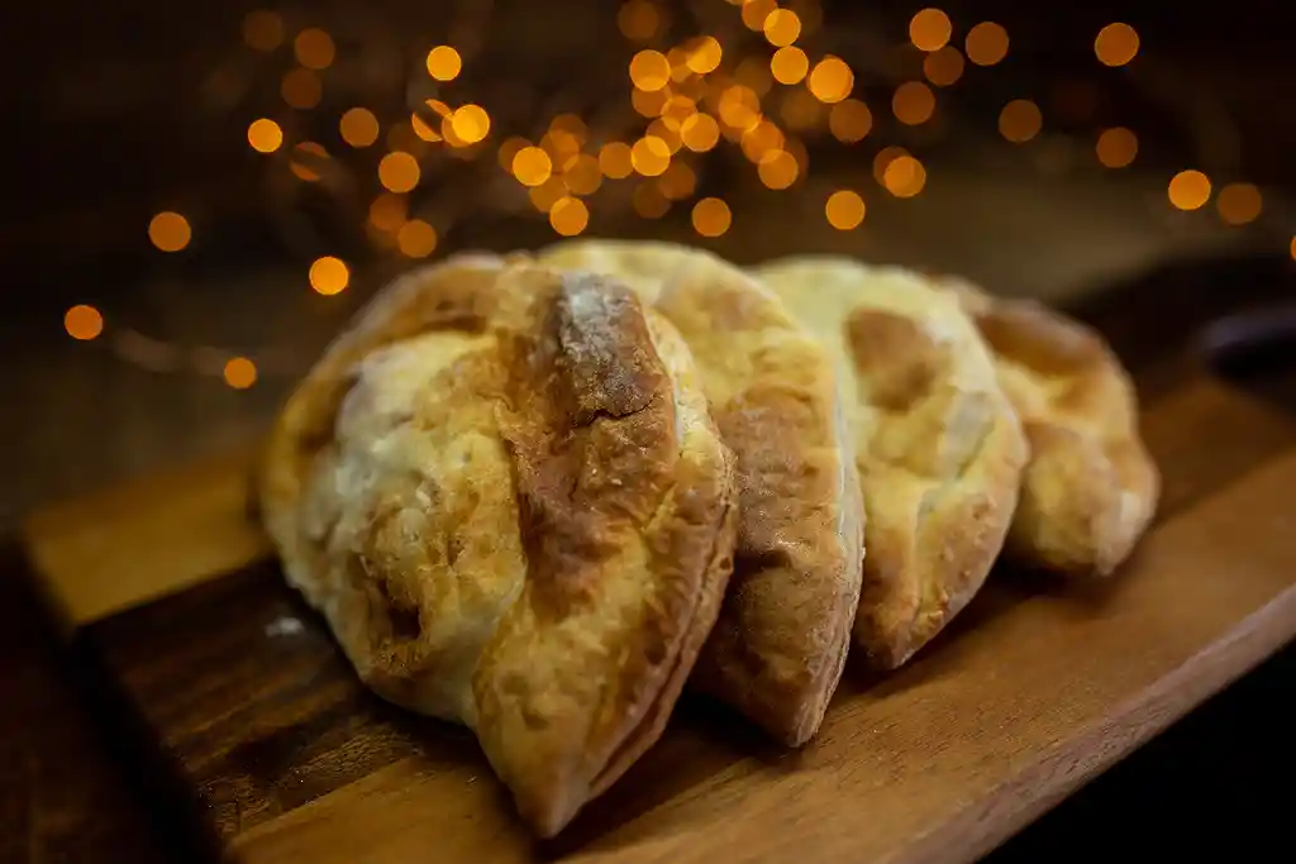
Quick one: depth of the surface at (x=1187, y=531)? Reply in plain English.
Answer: Around 51.8 cm.
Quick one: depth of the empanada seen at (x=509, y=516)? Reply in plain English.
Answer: Around 43.5 cm.
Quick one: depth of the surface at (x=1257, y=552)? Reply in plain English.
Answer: Around 50.6 cm.
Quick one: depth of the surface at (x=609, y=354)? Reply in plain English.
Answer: Around 43.6 cm.
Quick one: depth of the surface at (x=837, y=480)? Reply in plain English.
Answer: Around 43.6 cm.
